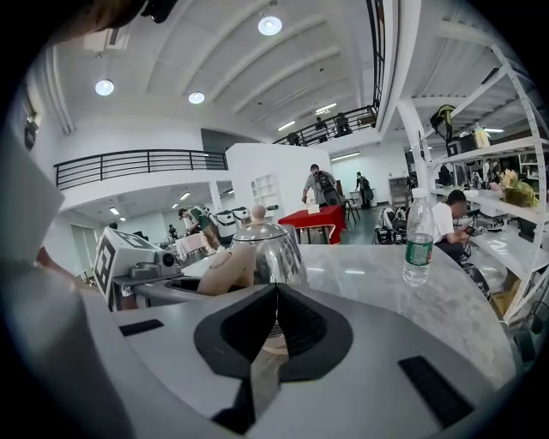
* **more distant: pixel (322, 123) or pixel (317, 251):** pixel (322, 123)
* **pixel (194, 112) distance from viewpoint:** 3.76 m
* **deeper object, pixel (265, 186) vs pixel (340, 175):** pixel (340, 175)
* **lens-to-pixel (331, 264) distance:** 0.43 m
